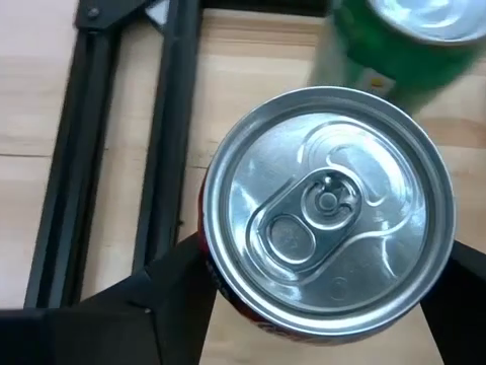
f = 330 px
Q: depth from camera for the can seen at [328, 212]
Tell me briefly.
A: Seen from the camera, the can seen at [328, 212] lies at a depth of 8.0cm.
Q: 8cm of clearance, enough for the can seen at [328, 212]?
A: Yes.
